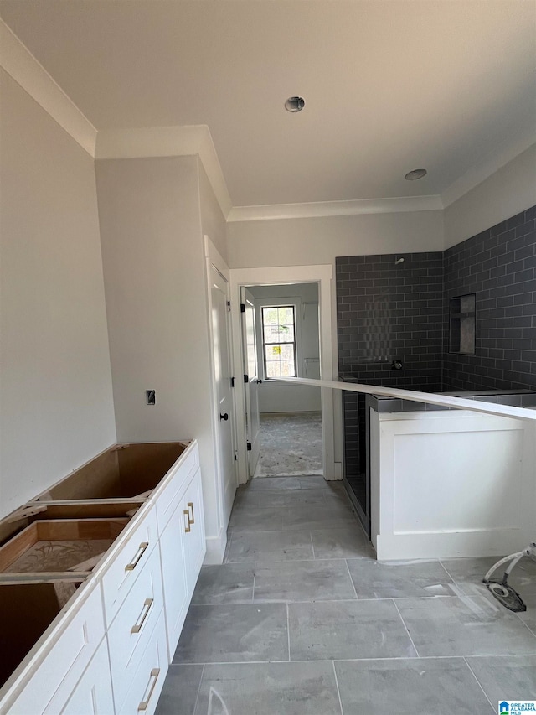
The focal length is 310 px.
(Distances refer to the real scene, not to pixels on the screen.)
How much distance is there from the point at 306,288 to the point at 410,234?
2.61 metres

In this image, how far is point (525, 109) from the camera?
1.80 meters

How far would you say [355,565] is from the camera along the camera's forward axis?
203 centimetres

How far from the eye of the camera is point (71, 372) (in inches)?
62.8

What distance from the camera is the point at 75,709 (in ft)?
2.48

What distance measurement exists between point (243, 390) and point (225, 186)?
1867 millimetres

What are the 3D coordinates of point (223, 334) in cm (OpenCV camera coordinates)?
(-38, -19, 264)

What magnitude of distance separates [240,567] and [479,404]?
5.77 feet

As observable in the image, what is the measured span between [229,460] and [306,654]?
1442 mm

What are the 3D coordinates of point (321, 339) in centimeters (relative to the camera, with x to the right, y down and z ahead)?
(54, -18, 316)

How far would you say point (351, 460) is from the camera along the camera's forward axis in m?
3.12

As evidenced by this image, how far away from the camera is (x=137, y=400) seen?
1998 mm

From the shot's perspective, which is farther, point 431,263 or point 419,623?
point 431,263

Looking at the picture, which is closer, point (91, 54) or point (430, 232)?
point (91, 54)

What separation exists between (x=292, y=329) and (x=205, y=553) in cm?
419

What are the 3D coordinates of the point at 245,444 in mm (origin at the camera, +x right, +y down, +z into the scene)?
(-233, 914, 3240)

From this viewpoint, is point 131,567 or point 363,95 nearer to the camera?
point 131,567

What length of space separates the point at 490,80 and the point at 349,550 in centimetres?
287

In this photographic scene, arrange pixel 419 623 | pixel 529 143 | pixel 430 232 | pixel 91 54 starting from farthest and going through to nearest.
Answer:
pixel 430 232 → pixel 529 143 → pixel 419 623 → pixel 91 54

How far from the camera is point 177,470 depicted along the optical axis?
1.60 m

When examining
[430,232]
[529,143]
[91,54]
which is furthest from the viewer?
[430,232]

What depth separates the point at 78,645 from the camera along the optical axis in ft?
2.56

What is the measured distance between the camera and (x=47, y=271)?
56.6 inches
